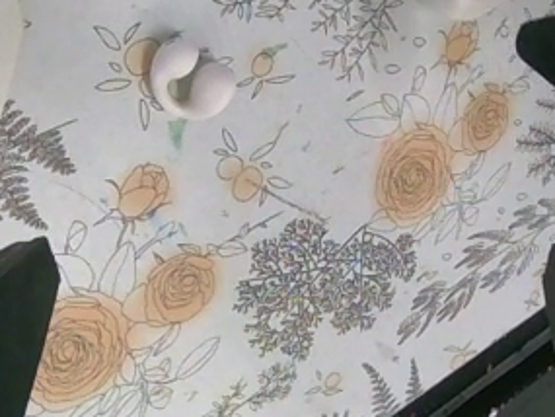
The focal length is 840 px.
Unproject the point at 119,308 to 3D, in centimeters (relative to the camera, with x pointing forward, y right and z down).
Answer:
(28.4, -5.2, 3.3)

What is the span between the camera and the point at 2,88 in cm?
23.7

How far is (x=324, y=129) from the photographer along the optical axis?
0.305 metres

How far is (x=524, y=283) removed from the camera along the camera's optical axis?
399mm

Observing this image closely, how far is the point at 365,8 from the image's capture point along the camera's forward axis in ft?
0.973

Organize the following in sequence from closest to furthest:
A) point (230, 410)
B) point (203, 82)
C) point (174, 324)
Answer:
point (203, 82)
point (174, 324)
point (230, 410)

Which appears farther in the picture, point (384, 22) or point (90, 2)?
point (384, 22)

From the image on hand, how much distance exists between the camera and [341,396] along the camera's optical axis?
35.7 cm

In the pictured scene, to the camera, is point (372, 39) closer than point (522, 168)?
Yes

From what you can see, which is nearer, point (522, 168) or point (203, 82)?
point (203, 82)

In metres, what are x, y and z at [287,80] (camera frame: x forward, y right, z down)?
(0.289, 0.004, -0.045)

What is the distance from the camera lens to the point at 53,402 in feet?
0.926

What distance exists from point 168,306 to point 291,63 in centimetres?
9.4

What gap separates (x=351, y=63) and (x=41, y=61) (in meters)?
0.112

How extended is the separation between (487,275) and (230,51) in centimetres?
17.7

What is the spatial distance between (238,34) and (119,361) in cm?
11.8

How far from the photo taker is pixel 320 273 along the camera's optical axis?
1.074 ft

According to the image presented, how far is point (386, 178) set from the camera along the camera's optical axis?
0.329 m

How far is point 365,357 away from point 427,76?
0.121 metres

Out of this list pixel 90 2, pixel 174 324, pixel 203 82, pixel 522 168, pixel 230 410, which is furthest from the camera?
pixel 522 168

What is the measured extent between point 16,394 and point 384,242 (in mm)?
223

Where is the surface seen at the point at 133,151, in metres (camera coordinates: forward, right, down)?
(0.267, -0.045, -0.019)

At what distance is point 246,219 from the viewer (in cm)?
29.9
